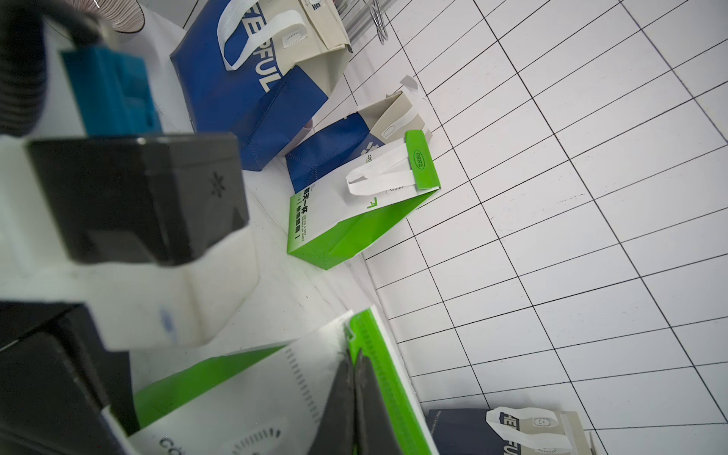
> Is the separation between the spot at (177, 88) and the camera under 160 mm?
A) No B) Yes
A
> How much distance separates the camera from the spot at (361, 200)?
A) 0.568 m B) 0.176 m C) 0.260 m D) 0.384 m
D
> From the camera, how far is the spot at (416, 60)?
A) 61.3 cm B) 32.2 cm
A
